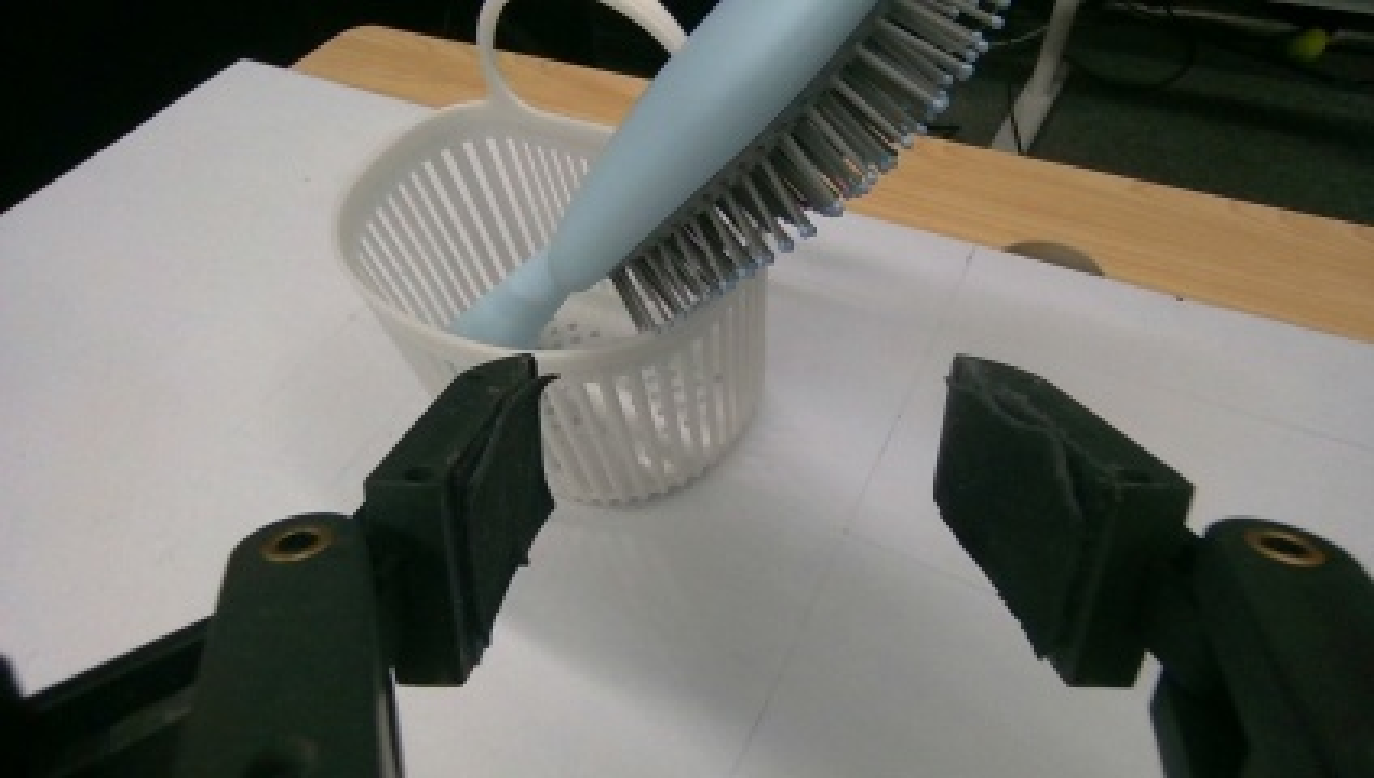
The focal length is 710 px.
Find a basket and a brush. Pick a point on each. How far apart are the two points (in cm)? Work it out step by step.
Basket: at (455, 202), depth ≈ 26.4 cm
Brush: at (805, 85), depth ≈ 11.4 cm
Difference in the image plane ≈ 10.8 cm
Depth difference = 26.4 - 11.4 = 15.0 cm
Distance = √(difference in the image plane² + depth difference²) = √(10.8² + 15.0²) = 18.5 cm
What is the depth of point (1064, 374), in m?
0.264
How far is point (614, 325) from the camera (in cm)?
30.1
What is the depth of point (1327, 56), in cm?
149.1
